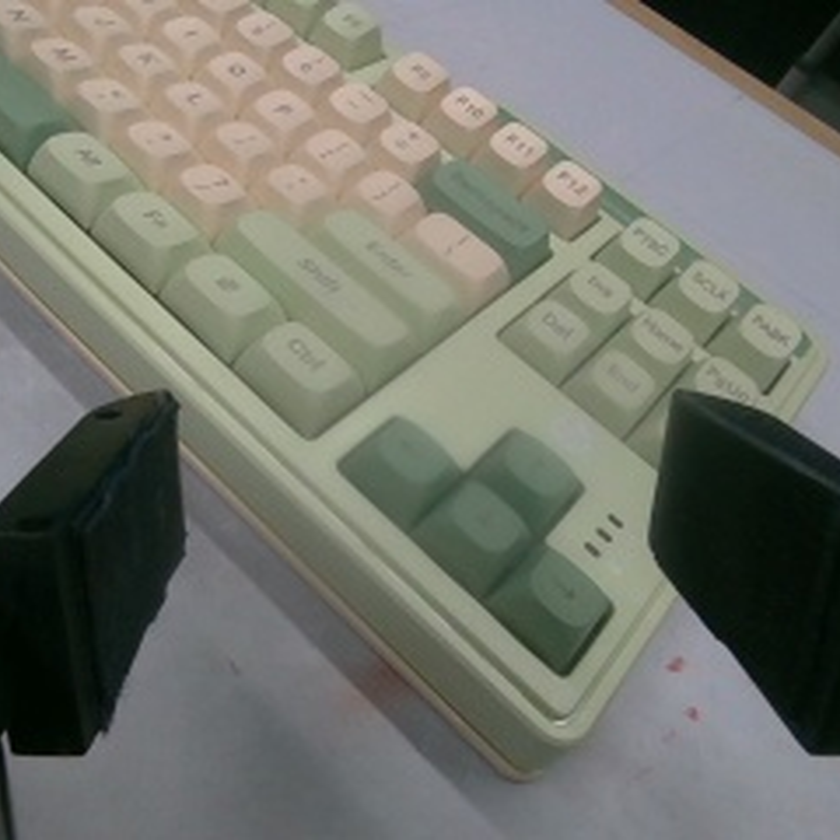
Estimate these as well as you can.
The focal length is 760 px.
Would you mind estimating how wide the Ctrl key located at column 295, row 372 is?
2.2 centimetres
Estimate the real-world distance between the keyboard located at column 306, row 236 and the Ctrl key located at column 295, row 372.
4.5 centimetres
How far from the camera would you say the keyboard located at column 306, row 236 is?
18.2 centimetres
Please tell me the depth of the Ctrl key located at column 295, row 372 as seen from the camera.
15.2 centimetres
